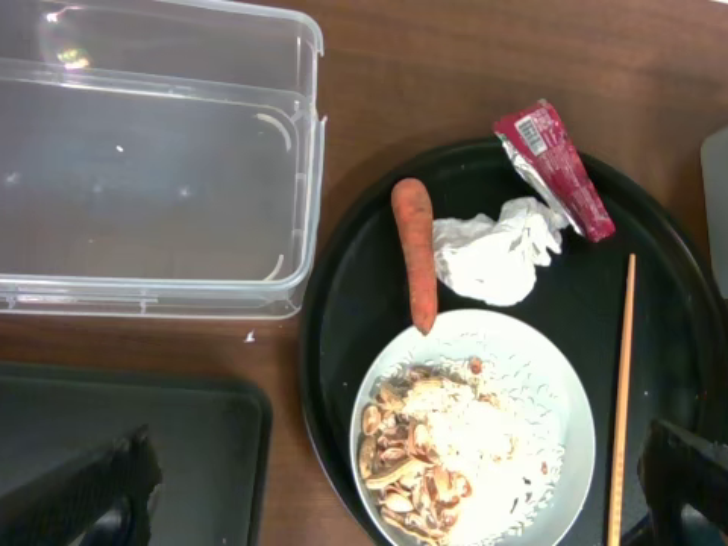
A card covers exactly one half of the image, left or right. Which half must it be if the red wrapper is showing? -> Left
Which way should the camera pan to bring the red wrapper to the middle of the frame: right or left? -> Right
